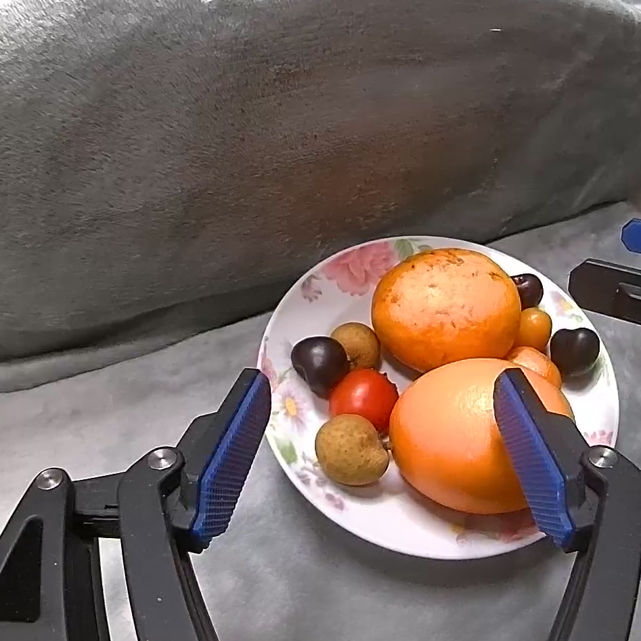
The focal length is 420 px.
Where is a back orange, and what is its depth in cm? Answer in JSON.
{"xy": [445, 308], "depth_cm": 17.4}
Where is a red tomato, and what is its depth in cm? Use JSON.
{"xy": [364, 396], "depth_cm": 17.3}
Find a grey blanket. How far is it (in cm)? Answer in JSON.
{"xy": [323, 616], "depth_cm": 12.3}
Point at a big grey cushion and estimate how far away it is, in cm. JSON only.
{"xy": [256, 102], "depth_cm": 14.5}
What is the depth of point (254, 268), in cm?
20.3
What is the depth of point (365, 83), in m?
0.166
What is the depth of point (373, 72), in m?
0.165
